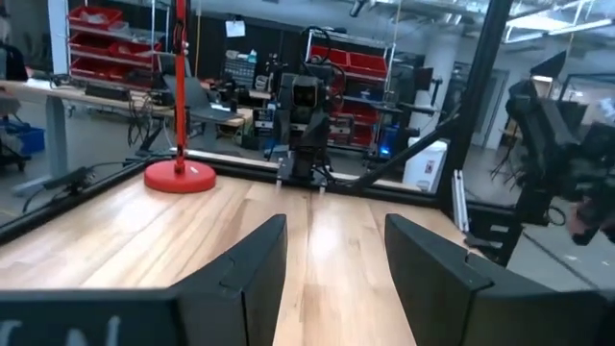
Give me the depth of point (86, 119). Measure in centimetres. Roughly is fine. 398
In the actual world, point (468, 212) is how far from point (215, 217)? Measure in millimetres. 608
